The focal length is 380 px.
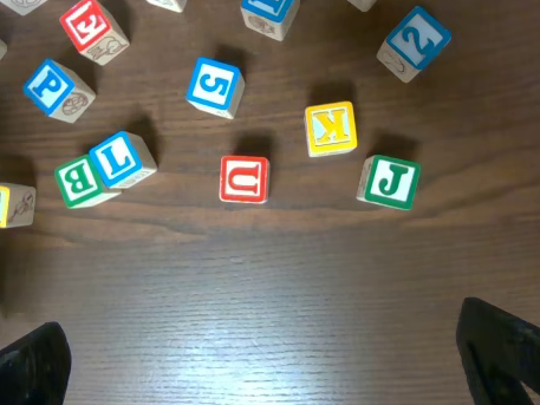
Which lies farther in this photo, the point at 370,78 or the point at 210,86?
the point at 370,78

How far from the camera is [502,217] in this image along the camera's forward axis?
0.887 ft

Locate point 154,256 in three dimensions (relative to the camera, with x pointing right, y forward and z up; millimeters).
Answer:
(-89, 289, -41)

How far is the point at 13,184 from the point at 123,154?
114 millimetres

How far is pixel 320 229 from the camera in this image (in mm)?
279

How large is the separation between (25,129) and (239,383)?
259mm

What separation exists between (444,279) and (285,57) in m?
0.194

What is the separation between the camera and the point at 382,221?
0.906 feet

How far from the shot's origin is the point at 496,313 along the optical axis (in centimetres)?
8.4

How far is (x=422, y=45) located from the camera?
9.49 inches

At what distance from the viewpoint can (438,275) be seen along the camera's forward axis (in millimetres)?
274

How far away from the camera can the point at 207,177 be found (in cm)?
28.4

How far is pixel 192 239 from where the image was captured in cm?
28.6

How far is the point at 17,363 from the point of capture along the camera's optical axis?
0.074 meters

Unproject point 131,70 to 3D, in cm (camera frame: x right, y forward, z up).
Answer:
(-10.5, 28.5, 10.1)

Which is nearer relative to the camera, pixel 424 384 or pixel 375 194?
pixel 375 194

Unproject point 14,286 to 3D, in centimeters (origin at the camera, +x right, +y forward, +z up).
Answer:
(-20.7, 29.7, -6.8)

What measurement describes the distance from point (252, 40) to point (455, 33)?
0.141 m

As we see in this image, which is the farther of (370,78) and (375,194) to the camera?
(370,78)

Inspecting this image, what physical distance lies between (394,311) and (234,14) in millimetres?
244

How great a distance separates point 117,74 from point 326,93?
15.8 centimetres
